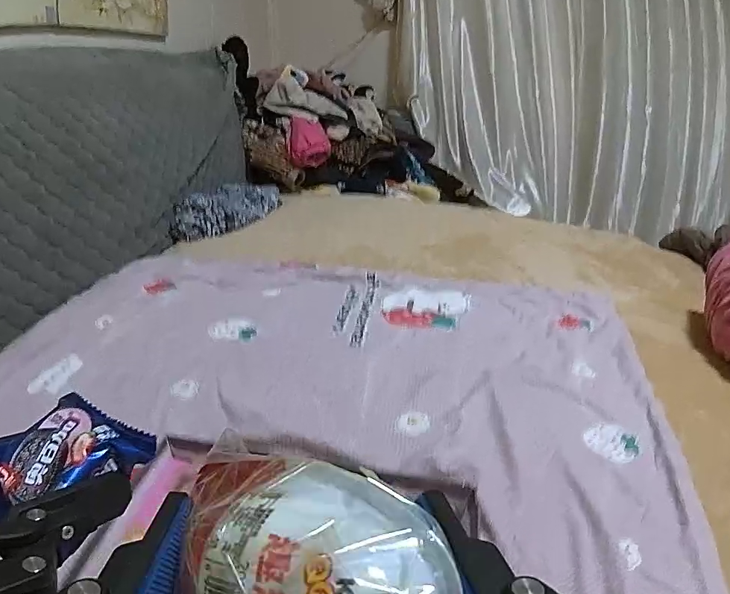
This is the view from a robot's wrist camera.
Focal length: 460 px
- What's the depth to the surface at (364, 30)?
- 233 cm
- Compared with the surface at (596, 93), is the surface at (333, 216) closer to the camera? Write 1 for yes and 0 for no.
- 1
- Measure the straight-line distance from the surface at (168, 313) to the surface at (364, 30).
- 229 cm
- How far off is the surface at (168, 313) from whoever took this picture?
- 71 cm
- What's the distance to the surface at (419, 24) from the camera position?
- 218 cm
